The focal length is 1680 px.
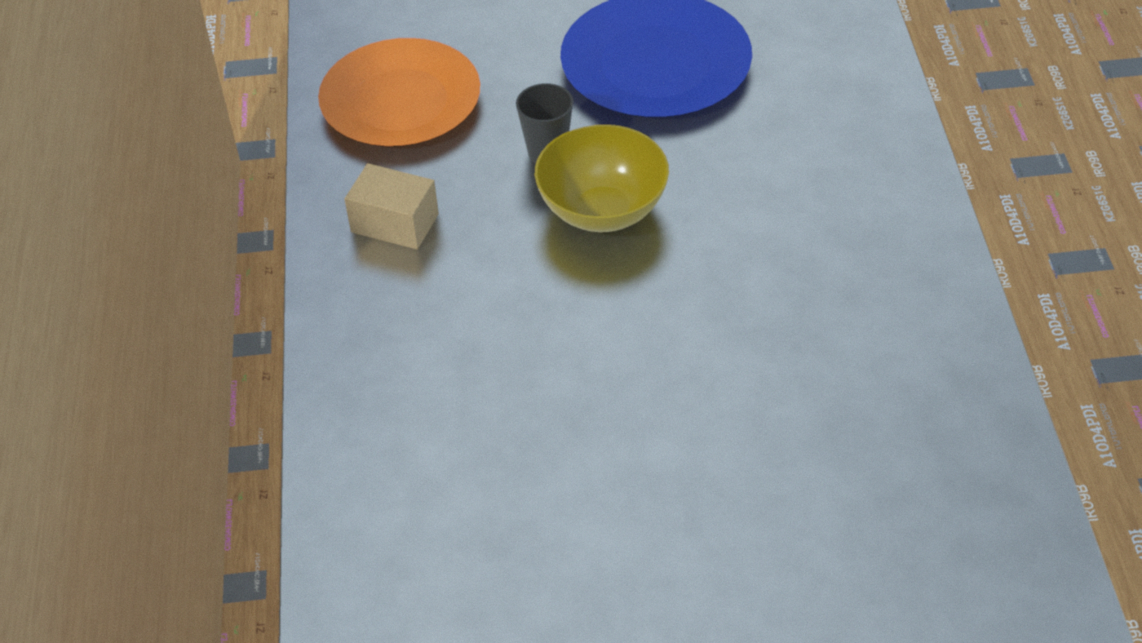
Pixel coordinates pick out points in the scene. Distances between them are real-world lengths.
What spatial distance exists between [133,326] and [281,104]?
1262mm

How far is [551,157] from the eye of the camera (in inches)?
82.07

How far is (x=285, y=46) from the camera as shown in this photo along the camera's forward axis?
135.55 inches

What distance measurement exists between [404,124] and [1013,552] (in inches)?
37.75

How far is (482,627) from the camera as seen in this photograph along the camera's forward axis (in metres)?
1.703

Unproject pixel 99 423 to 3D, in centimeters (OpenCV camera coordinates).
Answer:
(-53.9, 11.6, 191.8)

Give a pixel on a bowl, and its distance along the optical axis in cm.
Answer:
(602,176), 211.7 cm

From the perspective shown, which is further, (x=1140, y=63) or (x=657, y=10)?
(x=1140, y=63)

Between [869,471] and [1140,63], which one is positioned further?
[1140,63]

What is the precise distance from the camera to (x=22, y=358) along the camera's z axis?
163.5cm

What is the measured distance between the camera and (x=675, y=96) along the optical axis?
2216 mm

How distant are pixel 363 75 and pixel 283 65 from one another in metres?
1.196

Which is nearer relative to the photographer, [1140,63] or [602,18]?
[602,18]

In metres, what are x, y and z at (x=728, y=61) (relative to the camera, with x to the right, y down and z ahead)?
(0.211, -0.349, 2.250)

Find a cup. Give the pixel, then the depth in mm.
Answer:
(543,115), 2149 mm

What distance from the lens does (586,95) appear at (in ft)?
7.222

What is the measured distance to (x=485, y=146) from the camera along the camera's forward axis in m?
2.173

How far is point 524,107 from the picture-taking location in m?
2.122

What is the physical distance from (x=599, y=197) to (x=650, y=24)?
344mm
